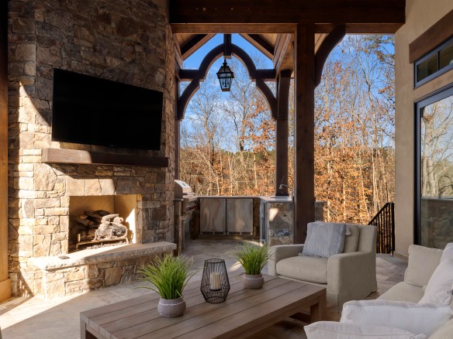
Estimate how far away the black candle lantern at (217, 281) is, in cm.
235.7
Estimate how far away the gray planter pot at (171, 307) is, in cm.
211.5
